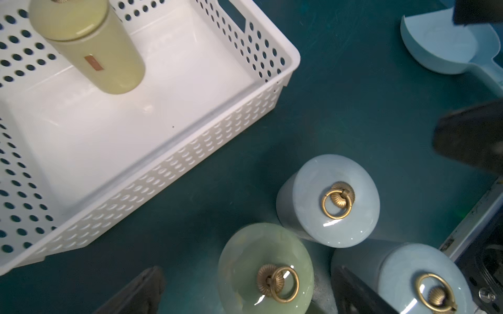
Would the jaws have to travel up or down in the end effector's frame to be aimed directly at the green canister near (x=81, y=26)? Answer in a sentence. Go up.
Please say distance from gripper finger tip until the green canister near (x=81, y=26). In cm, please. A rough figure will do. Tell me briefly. Around 26 cm to the green canister near (x=81, y=26).
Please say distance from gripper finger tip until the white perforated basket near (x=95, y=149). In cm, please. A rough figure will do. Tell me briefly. Around 26 cm to the white perforated basket.
